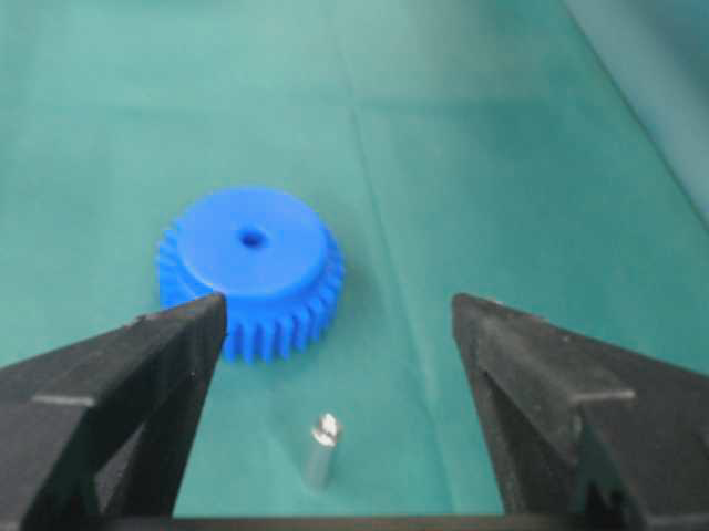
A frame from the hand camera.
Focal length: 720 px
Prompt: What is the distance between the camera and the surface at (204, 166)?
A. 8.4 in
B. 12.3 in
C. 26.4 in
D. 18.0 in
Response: D

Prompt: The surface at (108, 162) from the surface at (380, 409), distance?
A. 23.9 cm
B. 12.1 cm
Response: A

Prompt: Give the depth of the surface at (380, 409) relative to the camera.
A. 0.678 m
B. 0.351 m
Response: B

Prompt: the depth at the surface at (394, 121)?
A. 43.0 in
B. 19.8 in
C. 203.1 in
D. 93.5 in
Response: B

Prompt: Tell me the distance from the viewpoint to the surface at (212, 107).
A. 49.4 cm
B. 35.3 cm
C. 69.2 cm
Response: A

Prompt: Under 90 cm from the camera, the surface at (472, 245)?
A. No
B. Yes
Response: B

